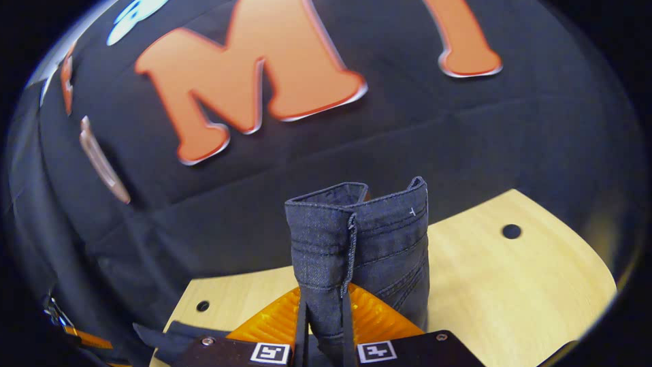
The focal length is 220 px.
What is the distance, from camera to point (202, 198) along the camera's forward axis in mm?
444

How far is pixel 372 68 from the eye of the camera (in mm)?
337

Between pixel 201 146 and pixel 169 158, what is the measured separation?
0.098 metres

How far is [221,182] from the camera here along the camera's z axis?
43.2cm

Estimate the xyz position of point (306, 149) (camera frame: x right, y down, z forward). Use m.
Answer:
(-0.037, -0.075, 0.413)

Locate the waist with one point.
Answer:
[359, 240]

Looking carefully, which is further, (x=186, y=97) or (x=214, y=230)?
(x=214, y=230)

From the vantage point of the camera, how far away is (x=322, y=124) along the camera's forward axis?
388 millimetres

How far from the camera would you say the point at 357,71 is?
0.339 metres

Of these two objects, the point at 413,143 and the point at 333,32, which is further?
the point at 413,143

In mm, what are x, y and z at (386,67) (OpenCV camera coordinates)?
(111, -242, 336)

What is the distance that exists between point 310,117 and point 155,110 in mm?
334

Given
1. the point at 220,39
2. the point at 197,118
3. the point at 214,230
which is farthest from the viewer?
the point at 214,230

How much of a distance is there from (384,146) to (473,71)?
0.292 metres

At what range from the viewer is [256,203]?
45.6 cm

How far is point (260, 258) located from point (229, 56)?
0.532 m

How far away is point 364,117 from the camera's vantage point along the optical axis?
15.25 inches

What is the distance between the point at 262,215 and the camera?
469 mm
